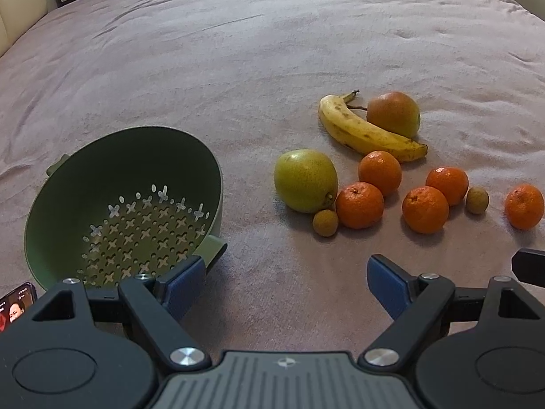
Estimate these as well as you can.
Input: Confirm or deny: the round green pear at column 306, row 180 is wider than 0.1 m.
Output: no
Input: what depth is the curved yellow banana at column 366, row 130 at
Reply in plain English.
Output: It's about 0.359 m away.
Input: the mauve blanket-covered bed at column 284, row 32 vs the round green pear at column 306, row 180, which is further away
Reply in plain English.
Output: Looks like the mauve blanket-covered bed.
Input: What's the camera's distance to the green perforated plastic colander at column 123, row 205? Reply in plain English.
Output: Maybe 0.344 m.
